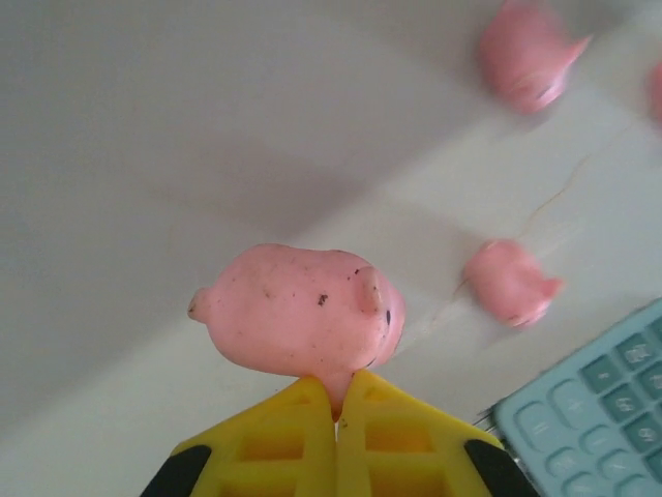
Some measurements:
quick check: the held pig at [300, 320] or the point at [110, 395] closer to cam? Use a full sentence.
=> Between the held pig at [300, 320] and the point at [110, 395], the one closer to the camera is the held pig at [300, 320].
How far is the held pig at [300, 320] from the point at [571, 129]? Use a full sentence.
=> The actual distance between the held pig at [300, 320] and the point at [571, 129] is close to 18.9 centimetres.
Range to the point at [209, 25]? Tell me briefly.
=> The depth of the point at [209, 25] is 18.8 centimetres.
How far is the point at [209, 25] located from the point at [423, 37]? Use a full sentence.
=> The distance from the point at [209, 25] to the point at [423, 37] is 10.1 centimetres.
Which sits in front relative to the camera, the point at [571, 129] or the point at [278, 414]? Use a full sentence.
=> Between the point at [571, 129] and the point at [278, 414], the one more in the foreground is the point at [278, 414].
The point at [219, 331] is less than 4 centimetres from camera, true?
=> no
